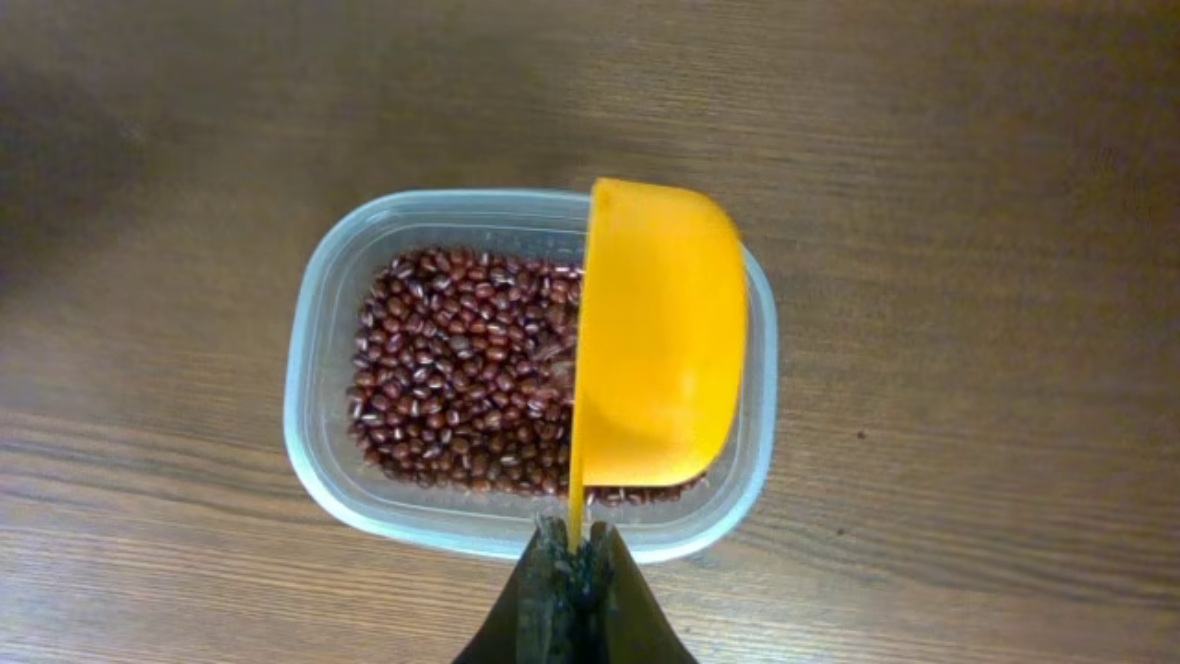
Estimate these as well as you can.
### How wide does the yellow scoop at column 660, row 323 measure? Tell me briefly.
Around 30 millimetres across.

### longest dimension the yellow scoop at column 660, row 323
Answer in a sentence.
It comes to about 58 millimetres.

